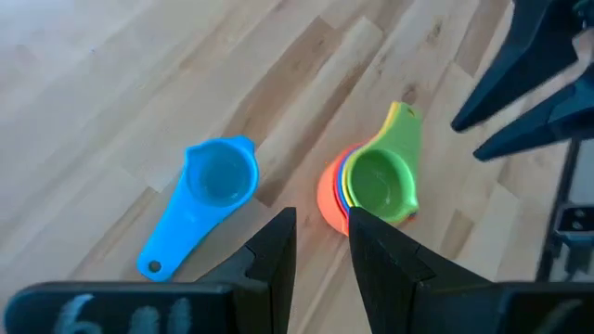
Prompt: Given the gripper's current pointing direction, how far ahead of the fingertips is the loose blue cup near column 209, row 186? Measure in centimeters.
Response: around 15.7 centimetres

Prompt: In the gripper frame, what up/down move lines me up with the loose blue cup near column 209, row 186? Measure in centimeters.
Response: 5.3 centimetres down

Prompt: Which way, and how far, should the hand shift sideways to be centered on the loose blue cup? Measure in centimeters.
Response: 9.3 centimetres left

